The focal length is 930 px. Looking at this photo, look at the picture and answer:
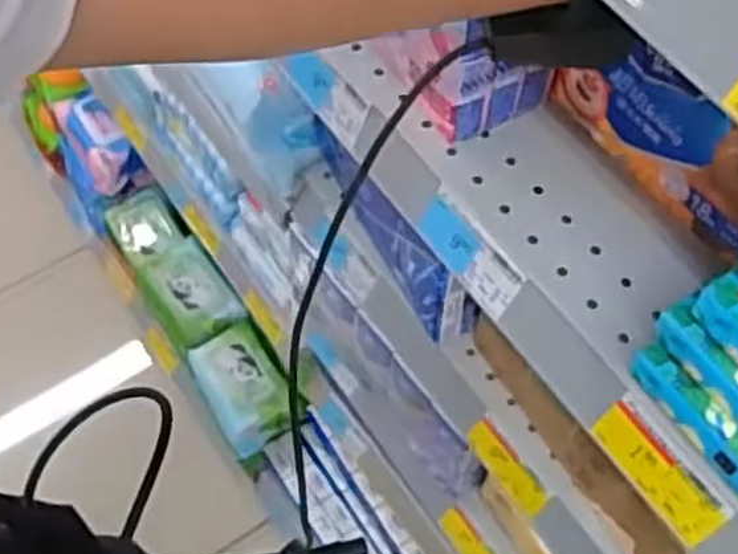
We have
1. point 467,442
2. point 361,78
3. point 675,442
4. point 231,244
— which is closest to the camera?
point 675,442

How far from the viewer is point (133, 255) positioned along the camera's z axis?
136.1 cm

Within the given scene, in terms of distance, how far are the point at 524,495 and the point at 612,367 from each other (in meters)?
0.232

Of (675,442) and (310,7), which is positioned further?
(675,442)

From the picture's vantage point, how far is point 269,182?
2.757ft

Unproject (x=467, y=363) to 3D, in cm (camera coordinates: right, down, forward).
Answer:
(7.6, 6.7, 71.9)

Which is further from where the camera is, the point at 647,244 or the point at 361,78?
the point at 361,78

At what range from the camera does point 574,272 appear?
520 mm

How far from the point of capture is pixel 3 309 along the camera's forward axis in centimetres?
156.0

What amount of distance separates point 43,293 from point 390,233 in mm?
1024

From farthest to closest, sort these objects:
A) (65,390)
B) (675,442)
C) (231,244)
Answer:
(65,390)
(231,244)
(675,442)

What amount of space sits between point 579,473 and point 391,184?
0.799 feet

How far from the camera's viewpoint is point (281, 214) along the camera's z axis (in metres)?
0.857

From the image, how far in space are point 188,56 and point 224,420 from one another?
0.872 meters

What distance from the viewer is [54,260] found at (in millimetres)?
1582

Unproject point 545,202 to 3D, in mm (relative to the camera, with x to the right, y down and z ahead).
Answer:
(103, -44, 546)

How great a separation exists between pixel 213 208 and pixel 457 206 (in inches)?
25.56

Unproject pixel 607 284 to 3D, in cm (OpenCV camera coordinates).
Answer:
(13.3, 0.4, 51.7)

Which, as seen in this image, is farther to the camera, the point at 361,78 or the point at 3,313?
the point at 3,313

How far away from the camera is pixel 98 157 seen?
136.5 centimetres

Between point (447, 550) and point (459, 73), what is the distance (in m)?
0.694

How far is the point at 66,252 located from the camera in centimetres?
158.1

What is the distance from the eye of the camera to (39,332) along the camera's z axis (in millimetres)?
1536
